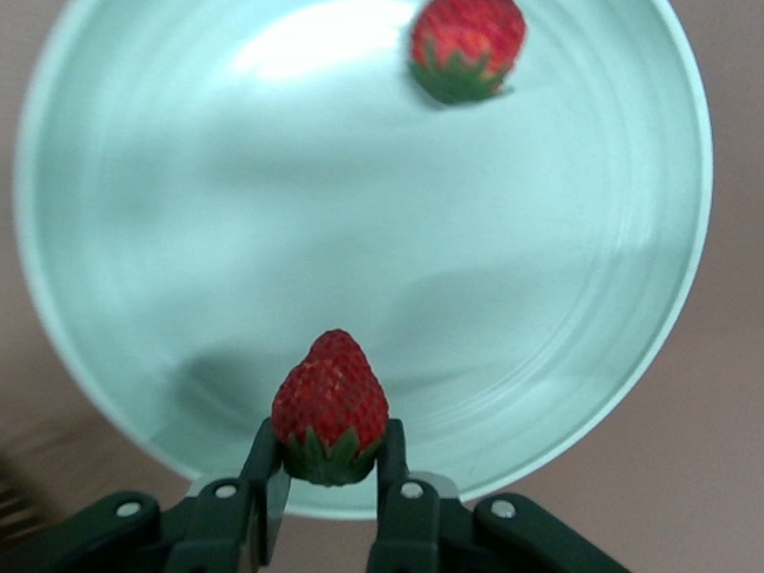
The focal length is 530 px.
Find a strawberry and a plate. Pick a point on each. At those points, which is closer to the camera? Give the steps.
Strawberry: pixel (330, 404), depth ≈ 13.5 cm
Plate: pixel (242, 184), depth ≈ 16.6 cm
Depths: 13.5 < 16.6
Closer: strawberry
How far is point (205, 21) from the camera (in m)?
0.146
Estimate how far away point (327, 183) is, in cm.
16.9
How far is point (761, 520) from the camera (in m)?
0.241
